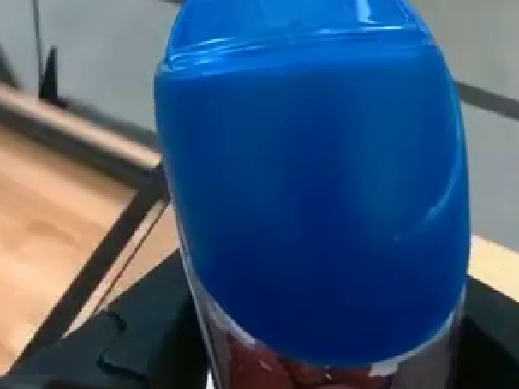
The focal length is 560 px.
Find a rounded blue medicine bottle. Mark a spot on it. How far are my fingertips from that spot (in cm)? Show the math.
Where the fingertips would meet: at (306, 260), depth: about 10.9 cm
Rounded blue medicine bottle: at (309, 179), depth: about 6.8 cm
Forward = object depth - fingertip depth = 6.8 - 10.9 = -4.1 cm
Right of the fingertips: about -0.4 cm
Down from the fingertips: about -1.7 cm
Total distance = sqrt(forward^2 + right^2 + down^2) = sqrt((-4.1)^2 + (-0.4)^2 + (-1.7)^2) = 4.5 cm
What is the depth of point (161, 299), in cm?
7.7
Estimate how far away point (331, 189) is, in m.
0.068
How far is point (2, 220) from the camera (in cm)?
47.5
